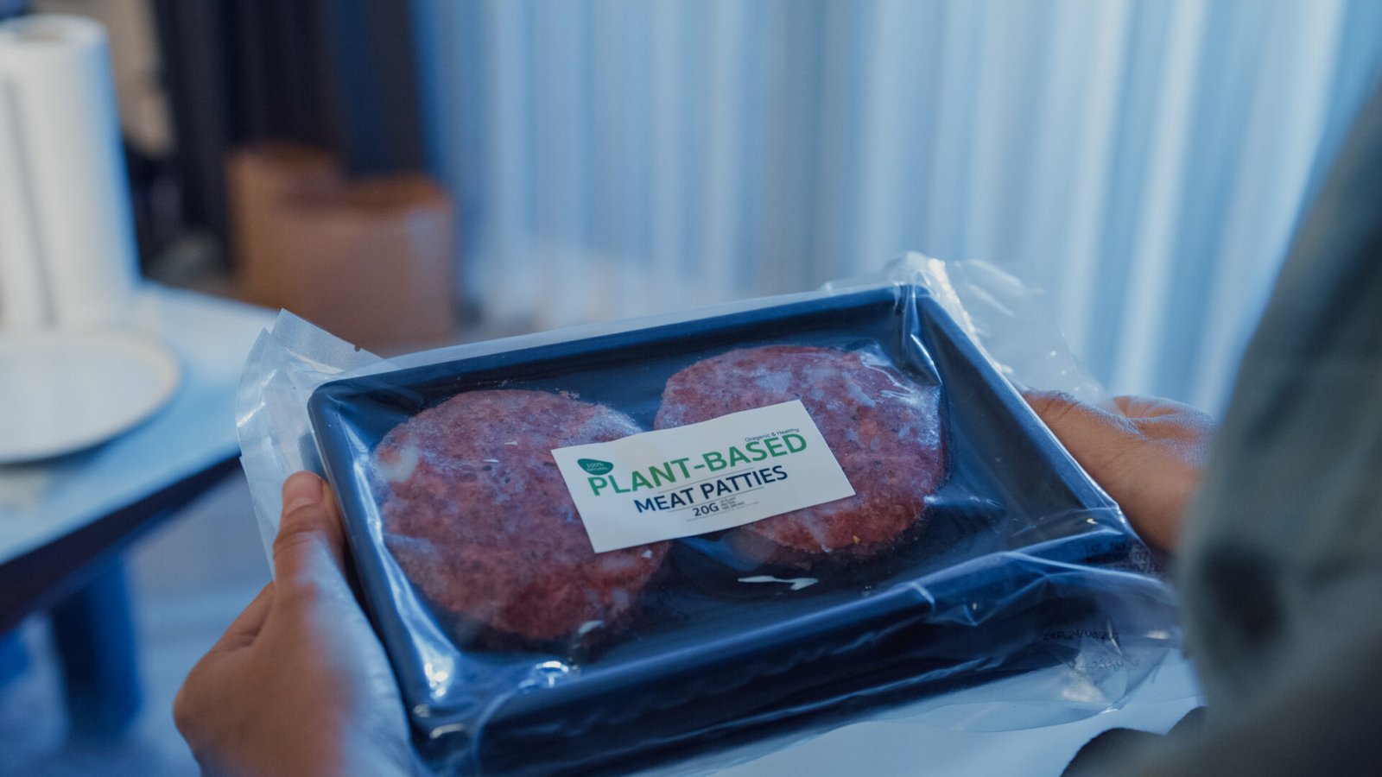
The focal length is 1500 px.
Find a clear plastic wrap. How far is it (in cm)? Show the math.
Position in the image: (716, 593)
Edges: (260, 517), (1131, 531)
Apparent span = √((1131 - 260)² + (531 - 517)²) = 871 px
True span ≈ 29.9 cm
Depth = focal length × true span / apparent span = 1500 × 29.9 / 871 = 51.5 cm
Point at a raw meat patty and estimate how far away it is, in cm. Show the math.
Position in the image: (506, 517)
Edges: (421, 413), (603, 631)
Apparent span = √((603 - 421)² + (631 - 413)²) = 284 px
True span ≈ 9.6 cm
Depth = focal length × true span / apparent span = 1500 × 9.6 / 284 = 50.7 cm
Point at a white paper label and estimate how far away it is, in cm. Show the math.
Position in the image: (701, 477)
Edges: (571, 496), (833, 455)
Apparent span = √((833 - 571)² + (496 - 455)²) = 265 px
True span ≈ 9.4 cm
Depth = focal length × true span / apparent span = 1500 × 9.4 / 265 = 53.2 cm
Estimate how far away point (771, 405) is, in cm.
55.8
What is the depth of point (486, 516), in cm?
50.9
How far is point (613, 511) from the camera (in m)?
0.512
